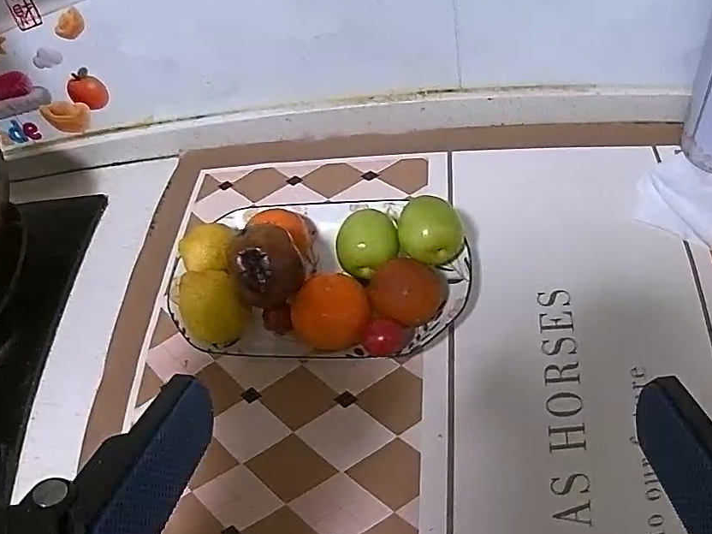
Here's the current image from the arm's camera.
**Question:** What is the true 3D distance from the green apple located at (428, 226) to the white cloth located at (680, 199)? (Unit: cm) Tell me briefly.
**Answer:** Somewhere around 25.3 centimeters.

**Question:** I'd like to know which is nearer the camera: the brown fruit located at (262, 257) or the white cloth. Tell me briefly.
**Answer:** Going with the brown fruit.

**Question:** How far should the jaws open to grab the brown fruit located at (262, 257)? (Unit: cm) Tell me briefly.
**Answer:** Close to 5.3 centimeters.

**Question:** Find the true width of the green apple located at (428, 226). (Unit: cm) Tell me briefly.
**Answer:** About 5.7 centimeters.

